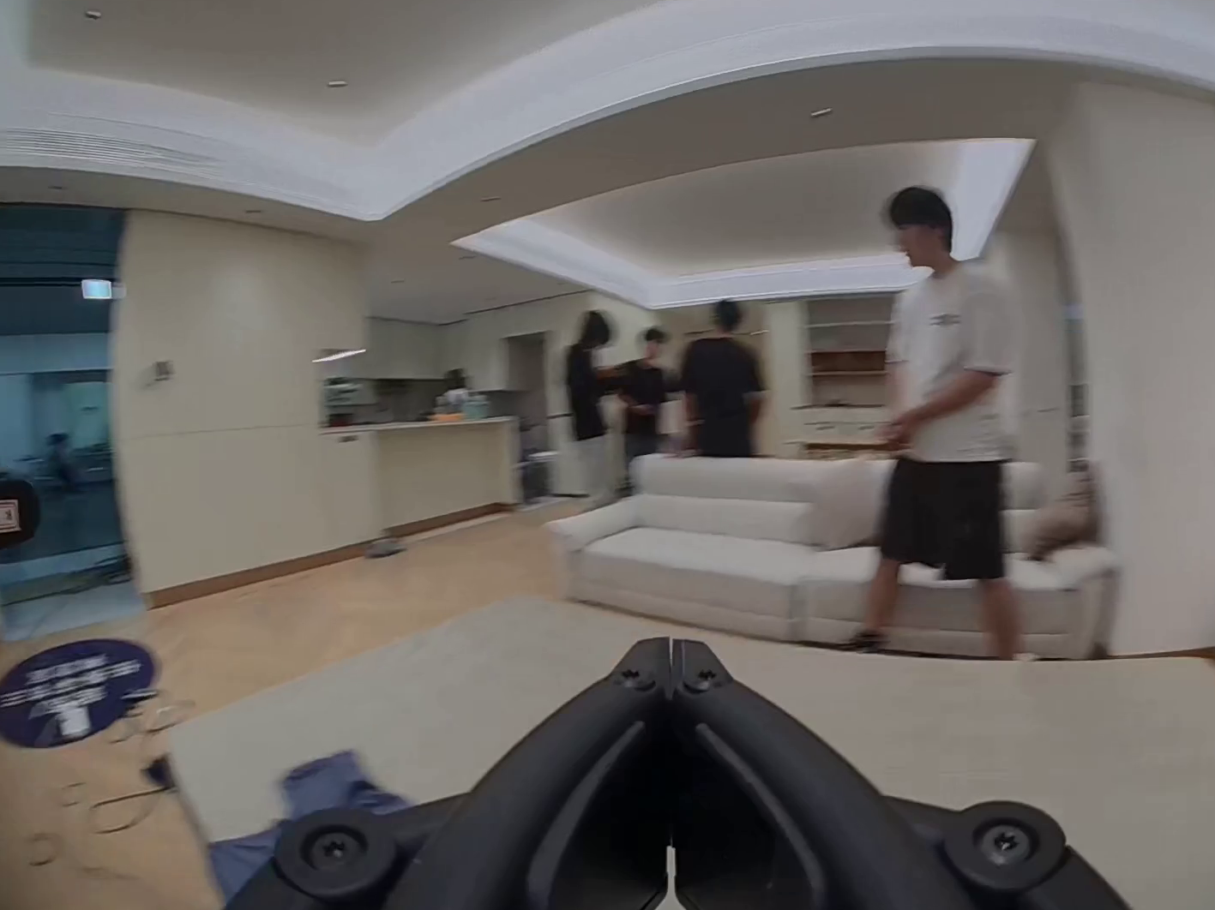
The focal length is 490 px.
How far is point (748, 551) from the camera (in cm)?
240.3
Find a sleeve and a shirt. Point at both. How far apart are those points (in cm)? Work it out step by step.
Sleeve: pixel (988, 327), depth ≈ 118.7 cm
Shirt: pixel (719, 368), depth ≈ 281.5 cm
Gap across the image ≈ 61.7 cm
Depth gap = 281.5 - 118.7 = 162.8 cm
Distance = √(gap across the image² + depth gap²) = √(61.7² + 162.8²) = 174.1 cm
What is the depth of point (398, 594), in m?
2.578
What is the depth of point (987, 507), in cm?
127.4
